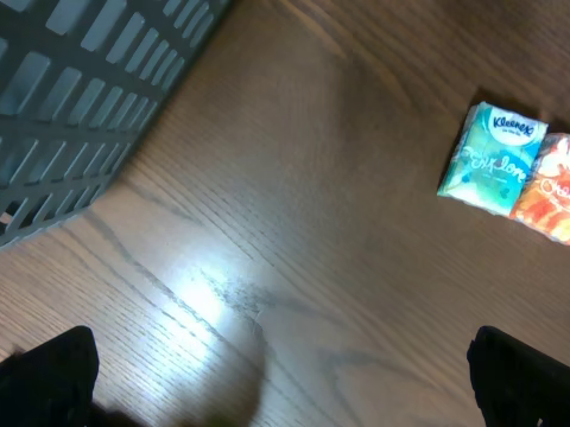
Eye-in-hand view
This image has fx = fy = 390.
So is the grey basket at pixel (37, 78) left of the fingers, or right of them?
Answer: left
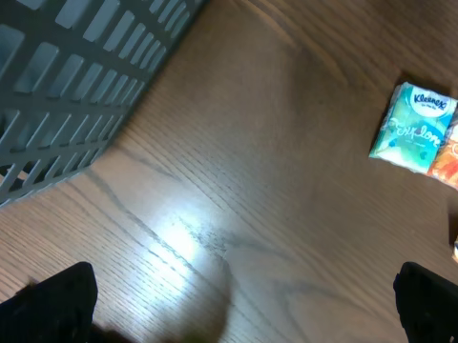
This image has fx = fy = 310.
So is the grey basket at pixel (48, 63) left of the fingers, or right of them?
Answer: left
